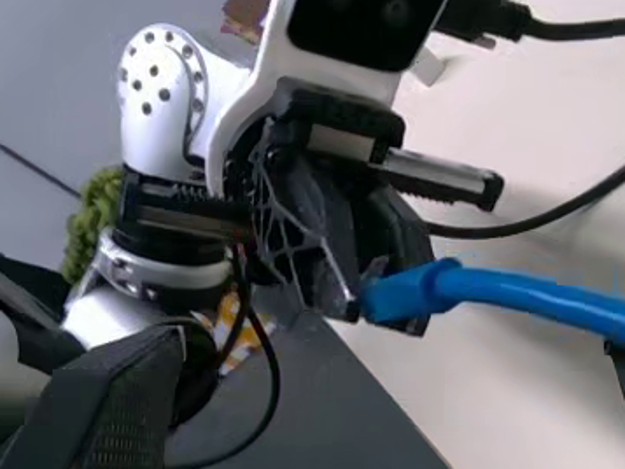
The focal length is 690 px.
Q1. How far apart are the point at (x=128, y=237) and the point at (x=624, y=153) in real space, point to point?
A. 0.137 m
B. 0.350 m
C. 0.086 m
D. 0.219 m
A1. D

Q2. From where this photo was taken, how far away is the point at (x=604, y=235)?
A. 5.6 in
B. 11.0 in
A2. B

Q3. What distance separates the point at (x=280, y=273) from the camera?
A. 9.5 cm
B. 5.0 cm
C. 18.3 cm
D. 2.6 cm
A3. C

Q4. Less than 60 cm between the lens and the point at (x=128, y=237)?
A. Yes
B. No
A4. A

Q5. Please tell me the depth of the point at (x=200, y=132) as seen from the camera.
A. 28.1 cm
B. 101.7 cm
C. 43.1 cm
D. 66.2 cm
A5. A

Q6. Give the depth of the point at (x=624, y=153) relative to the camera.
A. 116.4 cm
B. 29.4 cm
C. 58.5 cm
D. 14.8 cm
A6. B

